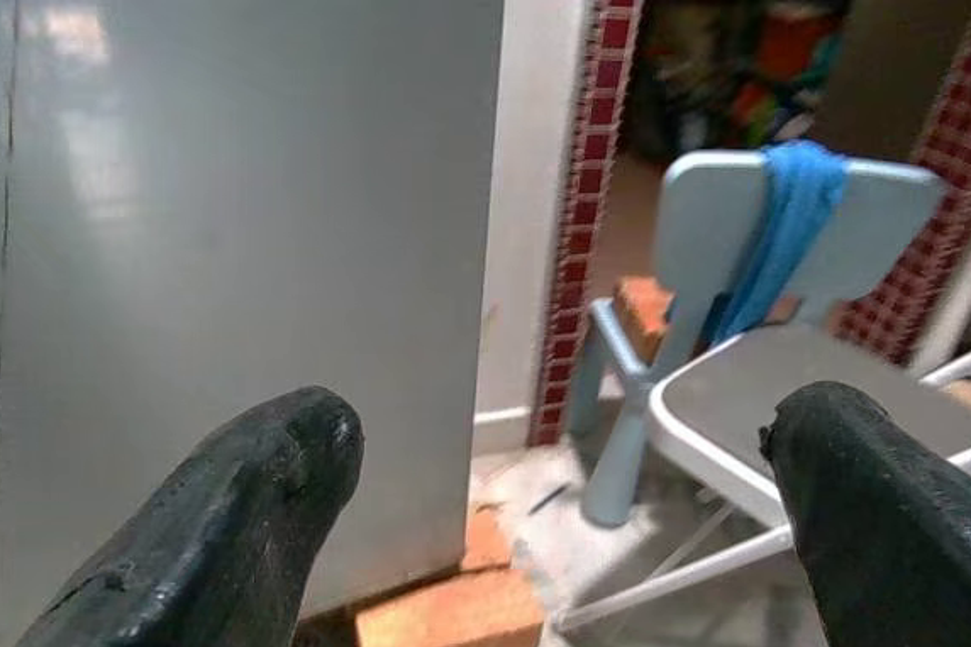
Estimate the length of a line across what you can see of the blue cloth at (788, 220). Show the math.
True span ≈ 24.0 cm
Edge pixels: (762, 321), (810, 143)
Apparent span = √((810 − 762)² + (321 − 143)²) = 184 px
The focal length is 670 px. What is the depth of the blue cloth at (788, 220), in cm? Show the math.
Distance = focal length × true span / apparent span = 670 × 24.0 / 184 = 87.4 cm
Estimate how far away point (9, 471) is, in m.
0.501
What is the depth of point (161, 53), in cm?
40.4
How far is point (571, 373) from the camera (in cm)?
128.2
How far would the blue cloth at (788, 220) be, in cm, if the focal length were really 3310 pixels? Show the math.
Distance = focal length × true span / apparent span = 3310 × 24.0 / 184 = 431.7 cm
